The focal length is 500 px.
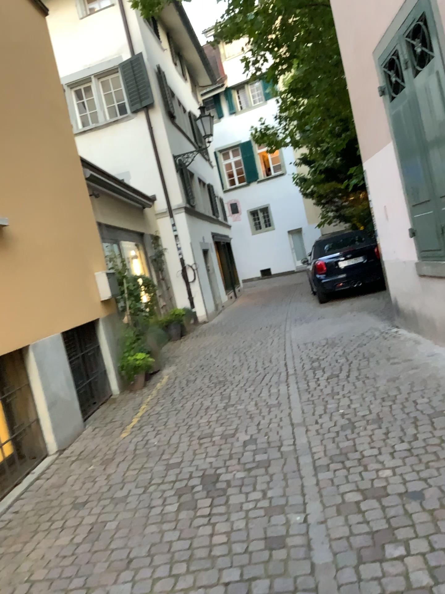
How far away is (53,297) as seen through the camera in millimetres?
4875

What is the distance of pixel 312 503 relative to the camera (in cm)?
262

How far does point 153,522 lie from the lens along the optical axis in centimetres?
278

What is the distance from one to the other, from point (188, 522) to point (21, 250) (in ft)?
9.20

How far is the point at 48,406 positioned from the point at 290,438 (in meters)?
2.18

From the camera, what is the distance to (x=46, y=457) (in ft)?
14.2

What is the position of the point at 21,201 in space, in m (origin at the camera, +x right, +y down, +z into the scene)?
(-1.88, -0.83, 4.66)

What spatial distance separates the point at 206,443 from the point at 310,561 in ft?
5.83

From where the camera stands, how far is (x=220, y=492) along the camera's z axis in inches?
117

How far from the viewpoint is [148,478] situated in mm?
3402

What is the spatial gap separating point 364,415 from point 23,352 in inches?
111

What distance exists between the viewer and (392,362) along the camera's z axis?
4852 mm

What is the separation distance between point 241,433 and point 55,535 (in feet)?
5.08

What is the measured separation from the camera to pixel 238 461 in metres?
3.37

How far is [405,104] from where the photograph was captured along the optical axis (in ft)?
14.6

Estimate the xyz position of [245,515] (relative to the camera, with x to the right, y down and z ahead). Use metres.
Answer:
(0.13, 1.20, 2.65)

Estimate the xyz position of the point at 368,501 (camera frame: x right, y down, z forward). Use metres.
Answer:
(0.75, 1.07, 2.52)
